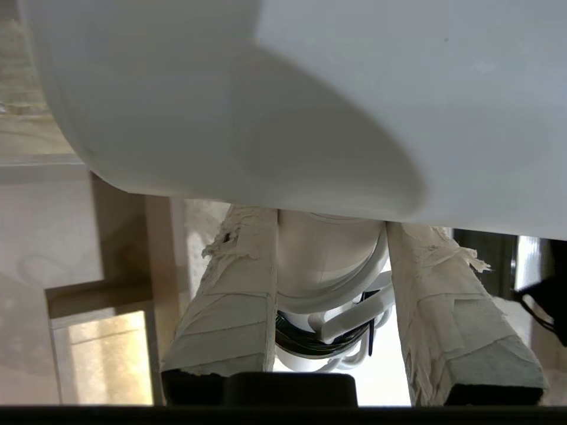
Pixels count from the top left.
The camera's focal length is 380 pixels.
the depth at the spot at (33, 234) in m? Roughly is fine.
0.74
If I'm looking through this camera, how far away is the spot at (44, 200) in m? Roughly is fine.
0.74
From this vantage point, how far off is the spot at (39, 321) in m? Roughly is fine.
0.76
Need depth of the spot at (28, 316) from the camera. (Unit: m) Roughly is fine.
0.75
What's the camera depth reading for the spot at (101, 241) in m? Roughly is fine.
0.80
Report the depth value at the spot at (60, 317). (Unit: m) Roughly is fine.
0.66
